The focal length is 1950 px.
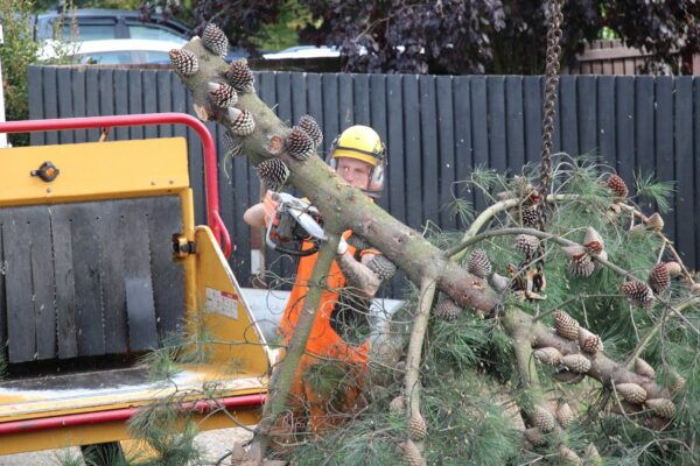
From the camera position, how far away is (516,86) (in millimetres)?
15228

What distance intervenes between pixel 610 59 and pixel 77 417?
16.2m

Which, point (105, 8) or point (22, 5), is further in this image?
point (105, 8)

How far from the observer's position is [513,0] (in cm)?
1852

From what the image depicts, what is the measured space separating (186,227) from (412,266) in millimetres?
3684

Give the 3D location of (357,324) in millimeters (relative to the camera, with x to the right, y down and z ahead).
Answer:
(24, 288, 6143)

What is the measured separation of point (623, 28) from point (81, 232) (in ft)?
38.0

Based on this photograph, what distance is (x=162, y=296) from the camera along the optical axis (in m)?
9.10

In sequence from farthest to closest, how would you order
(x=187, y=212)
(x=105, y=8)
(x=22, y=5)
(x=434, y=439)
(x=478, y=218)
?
(x=105, y=8) → (x=22, y=5) → (x=187, y=212) → (x=478, y=218) → (x=434, y=439)

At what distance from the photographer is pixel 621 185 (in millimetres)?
7015

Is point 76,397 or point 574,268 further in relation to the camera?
point 76,397

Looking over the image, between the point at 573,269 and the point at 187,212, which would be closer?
the point at 573,269

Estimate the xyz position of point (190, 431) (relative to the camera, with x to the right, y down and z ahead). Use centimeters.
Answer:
(-50, 62, 612)

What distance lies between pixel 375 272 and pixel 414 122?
373 inches

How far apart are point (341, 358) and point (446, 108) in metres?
9.33

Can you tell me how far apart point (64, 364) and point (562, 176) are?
248 centimetres

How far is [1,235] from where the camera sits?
869 cm

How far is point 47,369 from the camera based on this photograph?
352 inches

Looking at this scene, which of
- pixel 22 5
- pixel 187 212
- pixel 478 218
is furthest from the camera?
pixel 22 5

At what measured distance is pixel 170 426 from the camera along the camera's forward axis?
20.0ft

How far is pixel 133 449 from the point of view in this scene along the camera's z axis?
645 cm

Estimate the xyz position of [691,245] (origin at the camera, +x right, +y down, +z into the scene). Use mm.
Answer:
(2615, 94, 14962)

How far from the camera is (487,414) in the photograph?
5.26m
